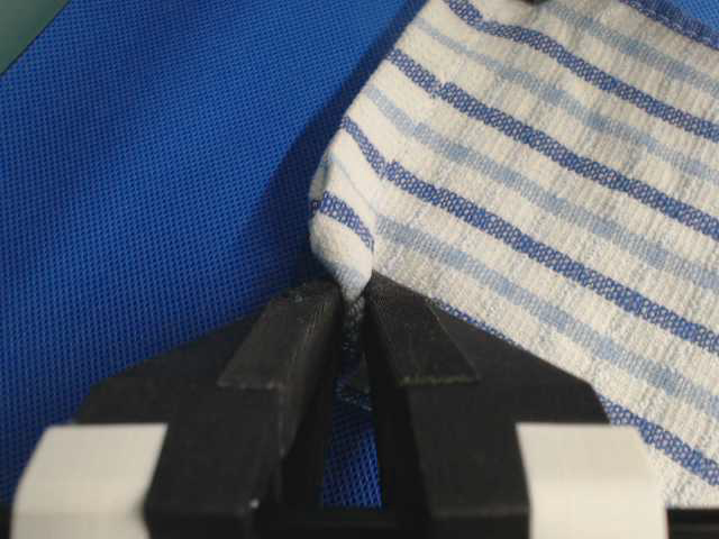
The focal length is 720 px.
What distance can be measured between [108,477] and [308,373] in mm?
43

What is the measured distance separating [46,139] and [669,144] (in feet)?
0.490

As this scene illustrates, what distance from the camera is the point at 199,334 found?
0.154 metres

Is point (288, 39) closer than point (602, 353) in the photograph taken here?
No

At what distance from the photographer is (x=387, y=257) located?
0.157m

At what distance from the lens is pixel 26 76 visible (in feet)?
0.588

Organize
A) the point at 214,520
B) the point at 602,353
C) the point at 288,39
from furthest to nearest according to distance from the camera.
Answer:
the point at 288,39 > the point at 602,353 > the point at 214,520

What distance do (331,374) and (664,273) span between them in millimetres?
78

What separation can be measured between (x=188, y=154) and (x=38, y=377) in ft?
0.199

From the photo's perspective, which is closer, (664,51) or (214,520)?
(214,520)

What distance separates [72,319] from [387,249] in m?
0.071

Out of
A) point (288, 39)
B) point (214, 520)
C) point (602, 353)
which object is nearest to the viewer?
point (214, 520)

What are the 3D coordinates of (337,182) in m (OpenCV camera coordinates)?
(-0.002, -0.017, 0.149)

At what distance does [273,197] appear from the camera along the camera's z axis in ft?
0.546

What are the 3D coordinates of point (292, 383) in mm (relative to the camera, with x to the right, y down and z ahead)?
(-7, 15, 92)

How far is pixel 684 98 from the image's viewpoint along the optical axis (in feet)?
0.570

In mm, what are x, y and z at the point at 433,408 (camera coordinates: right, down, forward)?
(10, 16, 82)

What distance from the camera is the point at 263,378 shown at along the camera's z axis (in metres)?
0.086

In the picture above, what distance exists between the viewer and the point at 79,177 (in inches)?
6.62

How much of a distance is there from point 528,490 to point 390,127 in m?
0.113

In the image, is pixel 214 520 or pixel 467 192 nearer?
pixel 214 520

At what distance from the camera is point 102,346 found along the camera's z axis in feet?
0.504

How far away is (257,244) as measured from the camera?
16.2 centimetres
